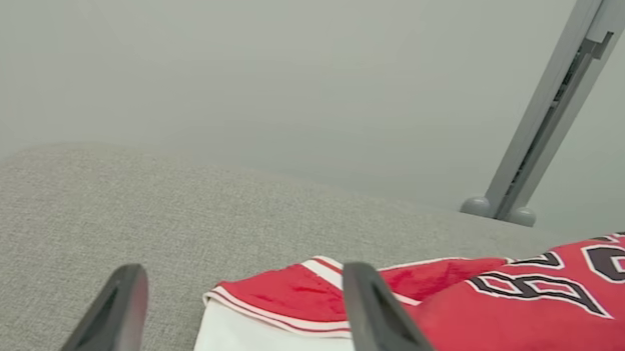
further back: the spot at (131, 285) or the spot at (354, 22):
The spot at (354, 22).
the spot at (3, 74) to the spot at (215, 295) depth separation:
51.0 centimeters.
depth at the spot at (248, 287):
25.6 centimeters.
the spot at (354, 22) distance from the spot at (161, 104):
30.8 centimeters.
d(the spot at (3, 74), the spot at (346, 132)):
54.9 centimeters.
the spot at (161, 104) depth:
76.0 centimeters.
